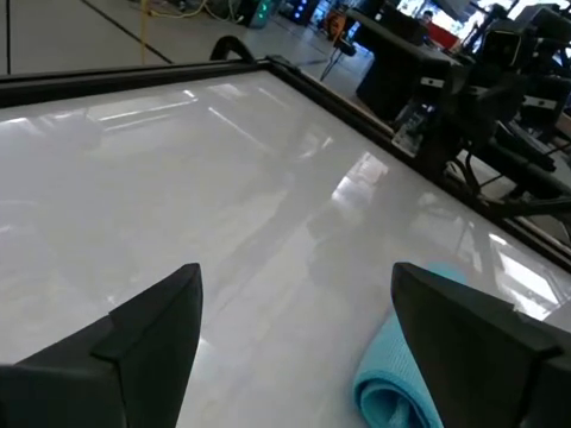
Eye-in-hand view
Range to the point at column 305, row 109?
I'd say 72.1 centimeters.

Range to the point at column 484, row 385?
I'd say 7.1 centimeters.

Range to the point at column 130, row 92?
I'd say 47.9 centimeters.

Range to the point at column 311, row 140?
I'd say 62.3 centimeters.

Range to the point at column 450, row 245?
I'd say 57.0 centimeters.

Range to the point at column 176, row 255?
I'd say 30.9 centimeters.

